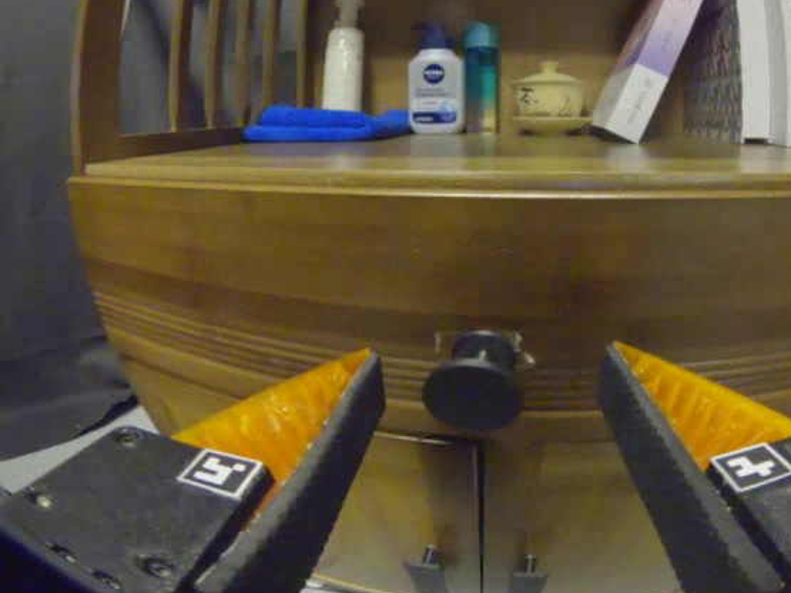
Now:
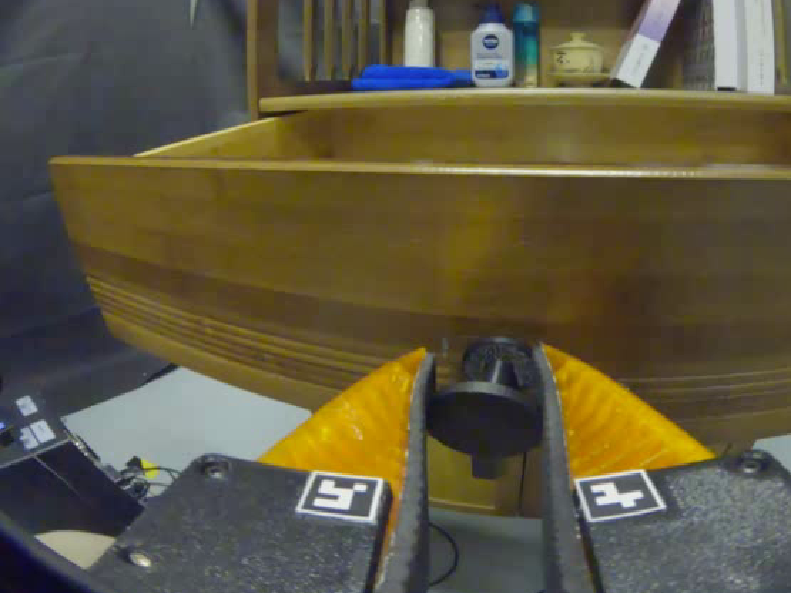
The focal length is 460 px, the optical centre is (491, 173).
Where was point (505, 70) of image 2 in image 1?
[452, 112]
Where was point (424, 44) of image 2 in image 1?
[348, 77]
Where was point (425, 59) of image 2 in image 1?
[348, 96]
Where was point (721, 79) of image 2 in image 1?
[750, 126]
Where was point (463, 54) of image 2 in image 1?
[399, 90]
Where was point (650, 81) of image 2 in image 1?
[651, 130]
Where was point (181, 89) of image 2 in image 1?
hidden
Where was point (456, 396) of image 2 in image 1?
on the gripper
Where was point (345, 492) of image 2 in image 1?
on the gripper
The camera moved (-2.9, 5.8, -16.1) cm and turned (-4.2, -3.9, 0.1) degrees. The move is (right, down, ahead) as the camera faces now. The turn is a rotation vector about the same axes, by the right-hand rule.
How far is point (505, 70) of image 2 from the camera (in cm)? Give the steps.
Match in image 1: (452, 112)
Lens distortion: too large to triangulate
Depth ≈ 64.2 cm
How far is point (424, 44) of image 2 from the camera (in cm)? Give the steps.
Match in image 1: (348, 77)
Lens distortion: too large to triangulate
Depth ≈ 64.6 cm
